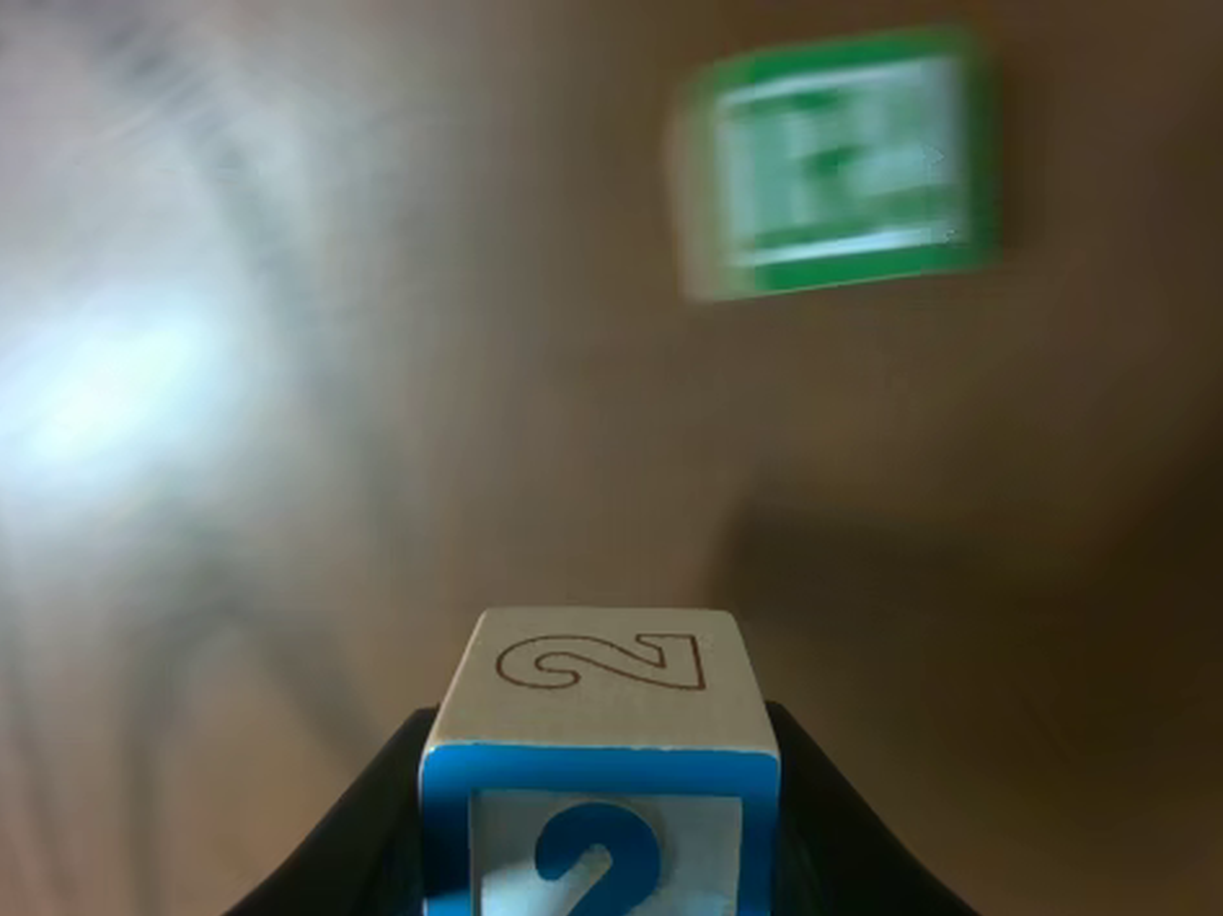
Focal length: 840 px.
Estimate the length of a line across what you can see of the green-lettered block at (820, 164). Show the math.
Actual size ≈ 4.9 cm
Endpoints: (680, 182), (986, 143)
Size in the image = sqrt((986 - 680)^2 + (182 - 143)^2) = 308 px
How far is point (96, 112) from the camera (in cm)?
13.9
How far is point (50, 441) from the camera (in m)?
0.150
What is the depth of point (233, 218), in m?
0.141
